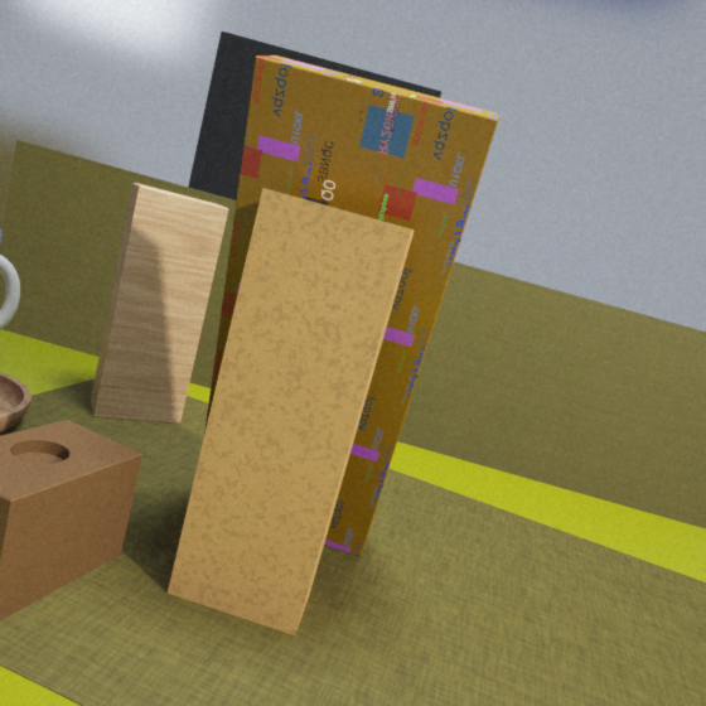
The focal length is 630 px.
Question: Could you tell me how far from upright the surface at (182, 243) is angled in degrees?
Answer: 0

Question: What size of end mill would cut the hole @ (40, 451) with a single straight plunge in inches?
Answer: 0.9

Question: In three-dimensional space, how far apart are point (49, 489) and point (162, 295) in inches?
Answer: 8.5

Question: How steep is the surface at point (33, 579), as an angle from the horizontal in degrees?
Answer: 90

